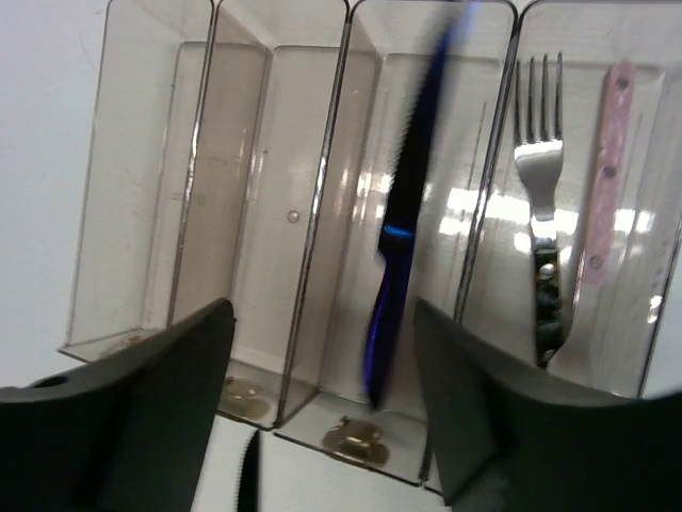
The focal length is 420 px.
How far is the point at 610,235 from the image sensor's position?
0.694 feet

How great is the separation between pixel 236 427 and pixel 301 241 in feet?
0.476

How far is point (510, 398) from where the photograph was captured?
0.219 feet

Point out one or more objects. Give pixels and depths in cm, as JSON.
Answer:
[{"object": "containers", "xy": [204, 160], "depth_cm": 24.2}]

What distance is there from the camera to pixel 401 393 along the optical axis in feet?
0.869

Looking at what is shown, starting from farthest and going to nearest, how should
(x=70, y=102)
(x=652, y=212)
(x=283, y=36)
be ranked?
(x=70, y=102)
(x=283, y=36)
(x=652, y=212)

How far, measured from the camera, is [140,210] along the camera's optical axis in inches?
12.78

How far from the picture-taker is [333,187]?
0.267 meters

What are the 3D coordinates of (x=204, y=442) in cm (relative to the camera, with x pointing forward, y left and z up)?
(11.6, 3.8, -5.0)

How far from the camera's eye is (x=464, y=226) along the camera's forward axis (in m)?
0.248

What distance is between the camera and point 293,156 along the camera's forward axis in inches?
11.08

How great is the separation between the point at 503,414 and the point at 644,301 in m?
0.203

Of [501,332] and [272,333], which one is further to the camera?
[272,333]

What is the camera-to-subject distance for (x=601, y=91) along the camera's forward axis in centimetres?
22.0

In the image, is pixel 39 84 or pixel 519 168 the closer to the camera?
pixel 519 168

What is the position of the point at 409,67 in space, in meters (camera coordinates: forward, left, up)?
(0.253, -0.042, 0.119)

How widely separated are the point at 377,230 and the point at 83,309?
0.261m

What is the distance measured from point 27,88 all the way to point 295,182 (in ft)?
0.896
